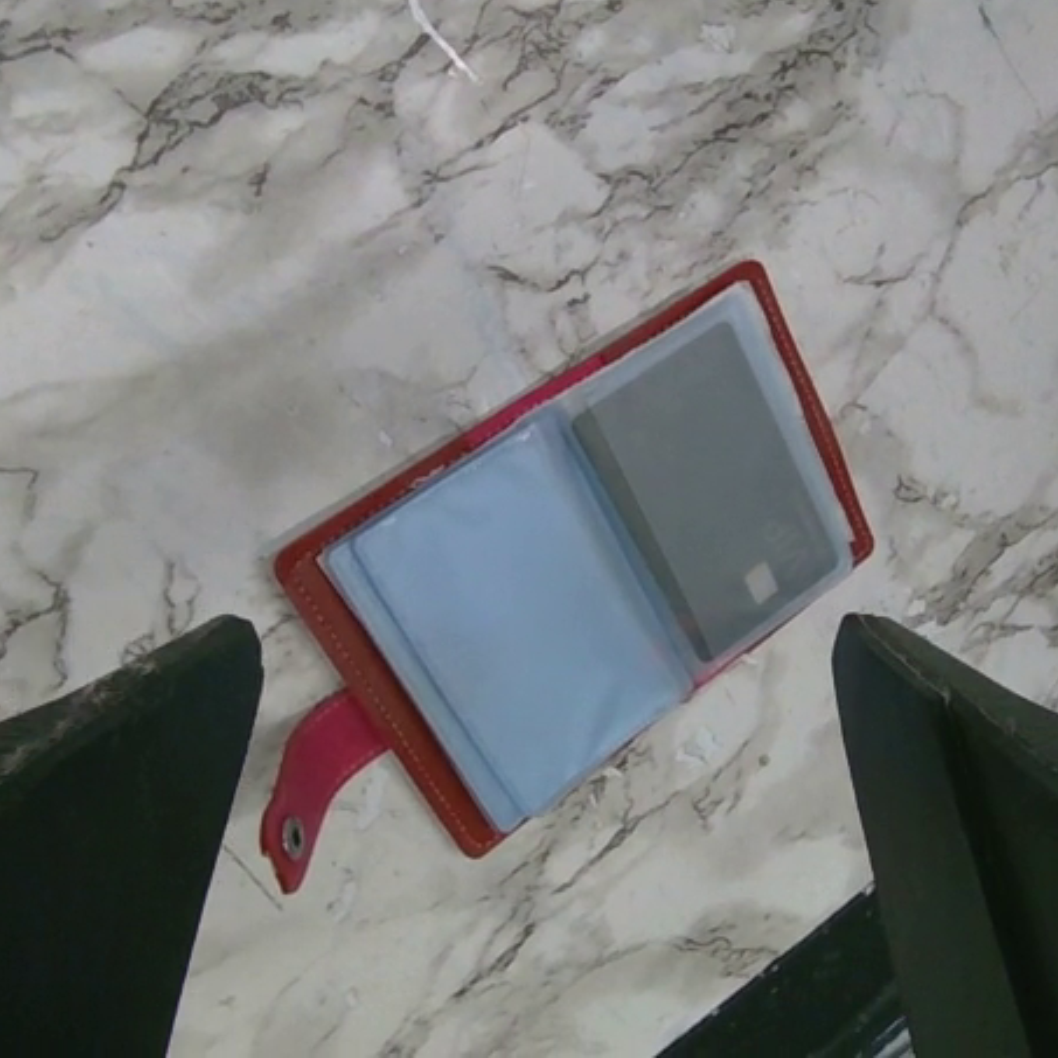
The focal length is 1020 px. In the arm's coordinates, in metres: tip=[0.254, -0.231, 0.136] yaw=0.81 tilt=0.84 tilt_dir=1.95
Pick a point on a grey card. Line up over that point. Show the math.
Grey card: pixel (711, 486)
Going straight down, the gripper lands at: (375, 534)
Offset right in the image ≈ 0.094 m
Offset up in the image ≈ 0.008 m
Image right, in the arm's axes = (cos(yaw), sin(yaw)) = (cos(0.81), sin(0.81)) = (0.689, 0.724)
Image up, in the arm's axes = (-sin(yaw), cos(yaw)) = (-0.724, 0.689)
Move = offset right × image right + offset up × image up = 0.094 × (0.689, 0.724) + 0.008 × (-0.724, 0.689) = (0.059, 0.074) m
Target = tip + move = (0.254, -0.231) + (0.059, 0.074) = (0.313, -0.157) m
Distance to move = √(0.059² + 0.074²) = 0.095 m
Already lined up (within 0.02 m)? 0.095 ≥ 0.02, so no
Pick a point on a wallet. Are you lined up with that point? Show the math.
Wallet: pixel (540, 673)
Going straight down, the gripper lands at: (375, 534)
Offset right in the image ≈ 0.044 m
Offset up in the image ≈ -0.041 m
Image right, in the arm's axes = (cos(yaw), sin(yaw)) = (cos(0.81), sin(0.81)) = (0.689, 0.724)
Image up, in the arm's axes = (-sin(yaw), cos(yaw)) = (-0.724, 0.689)
Move = offset right × image right + offset up × image up = 0.044 × (0.689, 0.724) + (-0.041) × (-0.724, 0.689) = (0.060, 0.004) m
Target = tip + move = (0.254, -0.231) + (0.060, 0.004) = (0.314, -0.227) m
Distance to move = √(0.060² + 0.004²) = 0.060 m
Lined up (within 0.02 m)? 0.060 ≥ 0.02, so no
